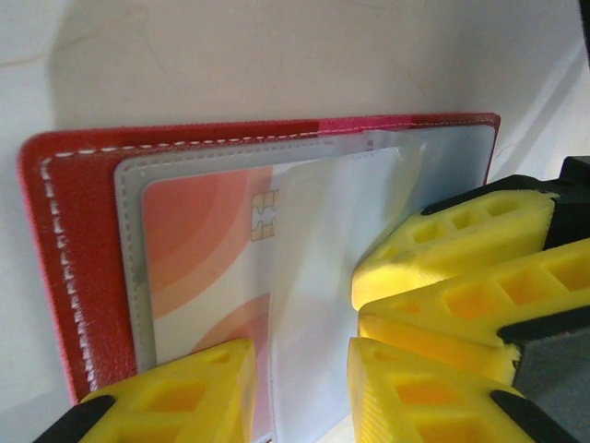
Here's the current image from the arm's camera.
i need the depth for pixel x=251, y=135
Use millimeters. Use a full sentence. In this image, the depth of pixel x=251, y=135 is roughly 77mm.
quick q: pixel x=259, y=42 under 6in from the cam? Yes.
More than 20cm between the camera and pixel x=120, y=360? No.
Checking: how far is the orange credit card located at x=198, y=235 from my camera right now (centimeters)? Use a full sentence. Looking through the camera, the orange credit card located at x=198, y=235 is about 7.5cm away.
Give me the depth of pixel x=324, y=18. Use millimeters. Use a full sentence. Measured from the camera, pixel x=324, y=18 is 80mm away.
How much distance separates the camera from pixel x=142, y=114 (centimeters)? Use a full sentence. The camera sees pixel x=142, y=114 at a depth of 6.3cm.
